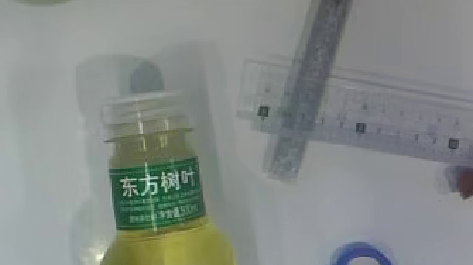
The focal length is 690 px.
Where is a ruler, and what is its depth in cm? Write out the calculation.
Pixel: (370, 112)
Opposite edges: (392, 152), (402, 80)
Span in the image = √((402 - 392)² + (152 - 80)²) = 73 px
Physical span ≈ 3.8 cm
Distance = focal length × physical span / span in the image = 690 × 3.8 / 73 = 35.9 cm
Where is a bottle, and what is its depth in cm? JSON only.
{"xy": [170, 264], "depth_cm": 28.8}
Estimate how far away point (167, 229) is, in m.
0.294
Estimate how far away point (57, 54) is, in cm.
33.4
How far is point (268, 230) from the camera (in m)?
0.355
